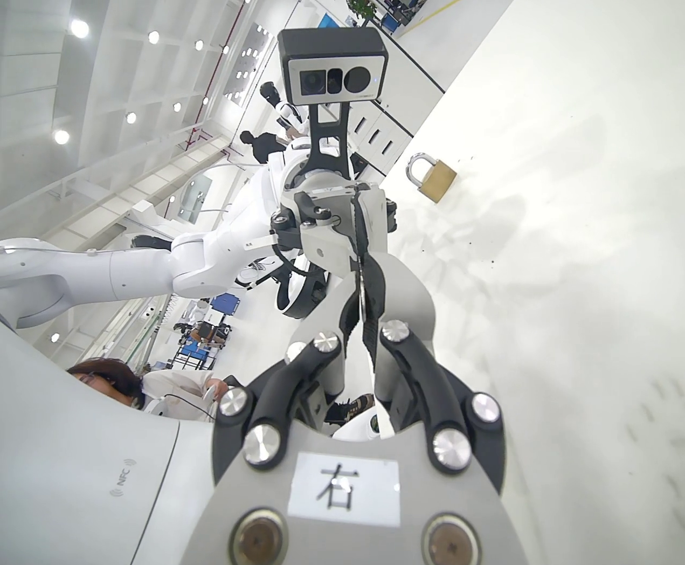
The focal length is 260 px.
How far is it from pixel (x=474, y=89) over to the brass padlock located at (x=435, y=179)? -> About 0.181 m, straight-line.
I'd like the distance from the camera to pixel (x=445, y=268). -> It's 0.266 m away.
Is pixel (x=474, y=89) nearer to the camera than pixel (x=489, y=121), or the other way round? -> Pixel (x=489, y=121), by the look of it.
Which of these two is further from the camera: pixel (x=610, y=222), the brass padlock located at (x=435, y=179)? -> Farther: the brass padlock located at (x=435, y=179)
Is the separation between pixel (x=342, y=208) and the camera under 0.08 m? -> no
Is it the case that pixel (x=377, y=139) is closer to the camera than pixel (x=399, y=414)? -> no
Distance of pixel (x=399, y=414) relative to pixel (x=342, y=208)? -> That's roughly 0.144 m.
